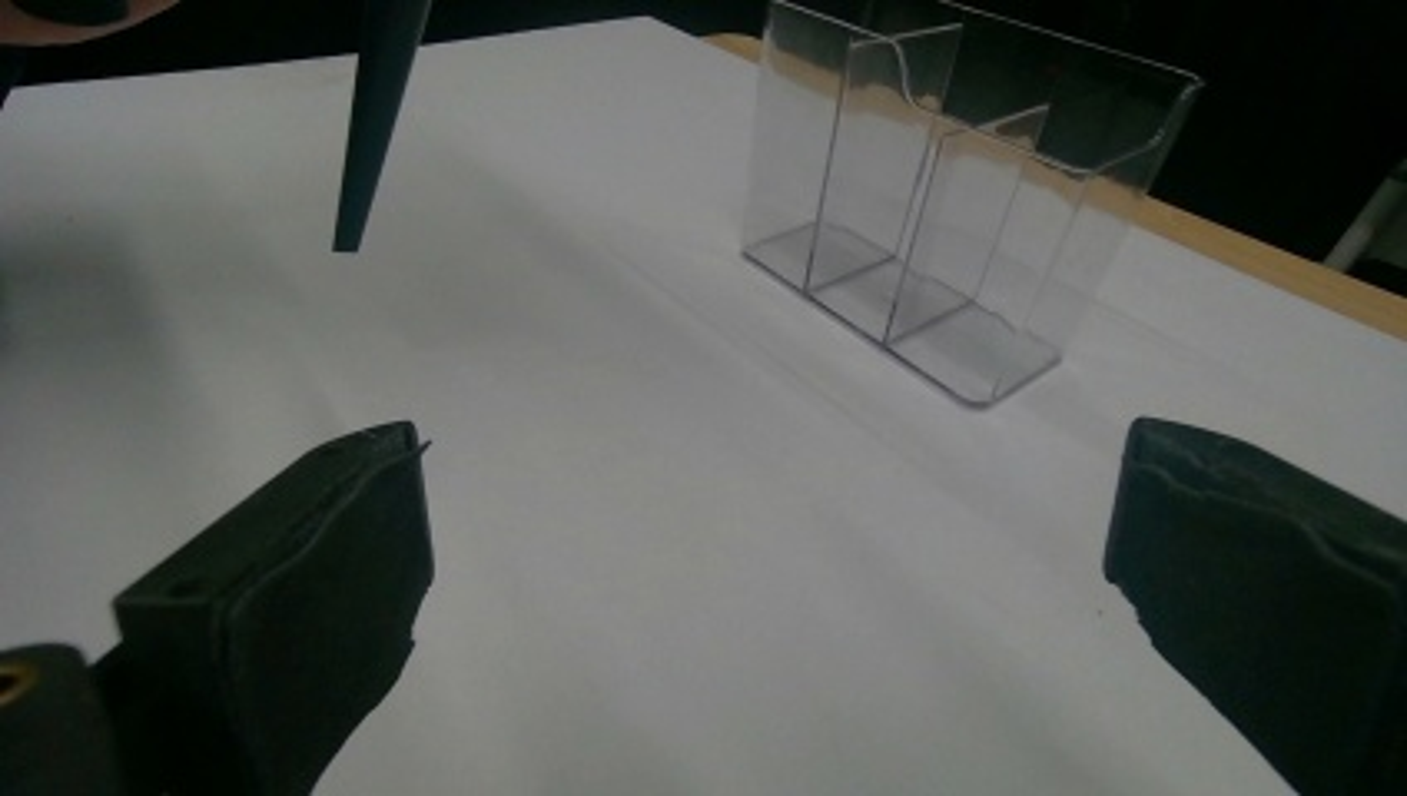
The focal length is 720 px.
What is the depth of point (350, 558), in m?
0.070
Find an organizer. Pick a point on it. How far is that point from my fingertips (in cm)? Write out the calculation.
Where the fingertips would meet: at (759, 439), depth ~ 11.2 cm
Organizer: at (963, 134), depth ~ 20.8 cm
Forward = object depth - fingertip depth = 20.8 - 11.2 = 9.6 cm
Right of the fingertips ~ 6.7 cm
Down from the fingertips ~ -8.3 cm
Total distance = sqrt(forward**2 + right**2 + down**2) = sqrt(9.6**2 + 6.7**2 + (-8.3)**2) = 14.4 cm
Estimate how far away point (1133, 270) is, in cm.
32.8
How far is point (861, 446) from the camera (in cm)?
23.0
